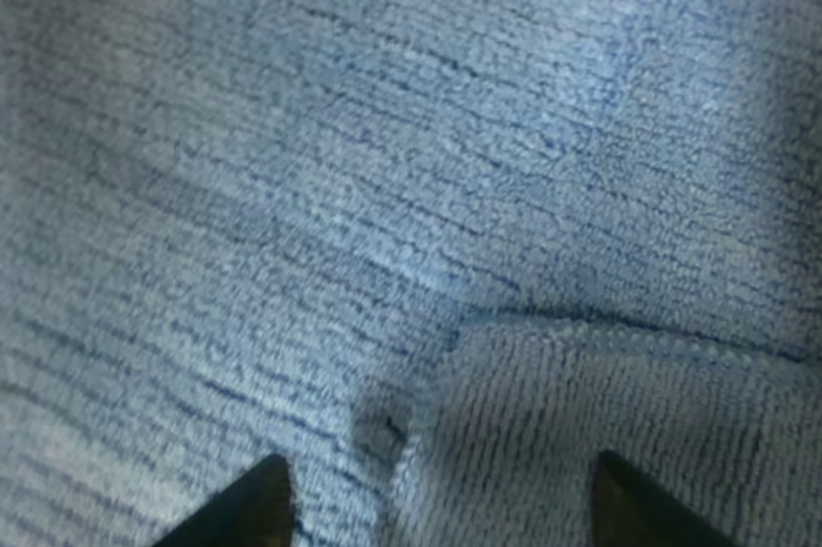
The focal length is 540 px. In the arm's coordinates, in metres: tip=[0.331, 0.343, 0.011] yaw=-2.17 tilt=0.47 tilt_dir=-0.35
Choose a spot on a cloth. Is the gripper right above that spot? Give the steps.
Cloth: at (237, 188)
Where the gripper would land: (440, 476)
Error right in the picture ≈ -0.046 m
Error up in the picture ≈ 0.059 m
Picture right, in the arm's axes = (cos(yaw), sin(yaw)) = (cos(-2.17), sin(-2.17)) = (-0.564, -0.826)
Picture up, in the arm's axes = (-sin(yaw), cos(yaw)) = (0.826, -0.564)
Move = error right × picture right + error up × picture up = -0.046 × (-0.564, -0.826) + 0.059 × (0.826, -0.564) = (0.075, 0.005) m
New position = tip + move = (0.331, 0.343) + (0.075, 0.005) = (0.406, 0.348) m
Distance to move = √(0.075² + 0.005²) = 0.075 m
Lined up (within 0.02 m)? 0.075 ≥ 0.02, so no
